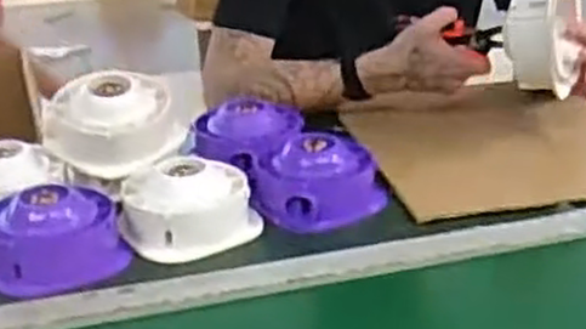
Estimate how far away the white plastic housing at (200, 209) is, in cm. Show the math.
Opposite edges: (120, 220), (263, 220)
Physical size ≈ 15.1 cm
Size in pixels = 263 - 120 = 143 px
Focal length ≈ 930 px
Distance from the camera = focal length * physical size / size in pixels = 930 * 15.1 / 143 = 98.2 cm
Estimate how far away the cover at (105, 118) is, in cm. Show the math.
Opposite edges: (40, 125), (188, 125)
Physical size ≈ 16.4 cm
Size in pixels = 188 - 40 = 148 px
Distance from the camera = focal length * physical size / size in pixels = 930 * 16.4 / 148 = 103.1 cm
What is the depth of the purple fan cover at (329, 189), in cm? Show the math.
Opposite edges: (252, 189), (386, 189)
Physical size ≈ 14.7 cm
Size in pixels = 386 - 252 = 134 px
Distance from the camera = focal length * physical size / size in pixels = 930 * 14.7 / 134 = 102.0 cm
